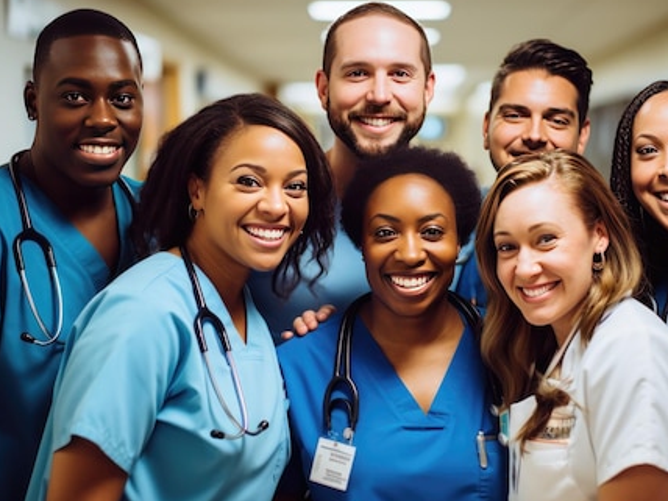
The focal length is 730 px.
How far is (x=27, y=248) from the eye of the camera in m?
1.19

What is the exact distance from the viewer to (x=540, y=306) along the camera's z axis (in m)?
1.07

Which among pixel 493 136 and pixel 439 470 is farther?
pixel 493 136

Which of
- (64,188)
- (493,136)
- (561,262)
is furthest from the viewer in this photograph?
(493,136)

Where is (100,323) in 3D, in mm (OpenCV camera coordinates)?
(-300, 95, 973)

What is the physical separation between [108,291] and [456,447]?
0.57m

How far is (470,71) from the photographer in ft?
25.8

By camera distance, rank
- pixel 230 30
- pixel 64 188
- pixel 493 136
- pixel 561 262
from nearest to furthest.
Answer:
pixel 561 262
pixel 64 188
pixel 493 136
pixel 230 30

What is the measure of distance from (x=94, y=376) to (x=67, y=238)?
1.30 ft

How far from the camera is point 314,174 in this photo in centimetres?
120

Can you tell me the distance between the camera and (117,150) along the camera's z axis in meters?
1.24

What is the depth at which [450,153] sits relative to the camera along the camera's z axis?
136 centimetres

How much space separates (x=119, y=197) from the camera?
1.38 meters

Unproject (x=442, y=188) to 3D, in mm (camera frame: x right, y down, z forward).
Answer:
(188, -108, 1250)

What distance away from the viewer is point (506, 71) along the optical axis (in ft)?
5.22

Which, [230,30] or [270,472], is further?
[230,30]

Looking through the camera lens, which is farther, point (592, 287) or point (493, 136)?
point (493, 136)

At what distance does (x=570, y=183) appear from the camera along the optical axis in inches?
41.9

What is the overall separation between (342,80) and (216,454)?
2.92 feet

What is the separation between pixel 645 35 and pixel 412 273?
15.0 feet

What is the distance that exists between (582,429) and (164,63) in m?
4.47

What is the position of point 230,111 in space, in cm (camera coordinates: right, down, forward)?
(-16, -22, 115)

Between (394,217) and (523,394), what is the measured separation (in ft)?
1.17
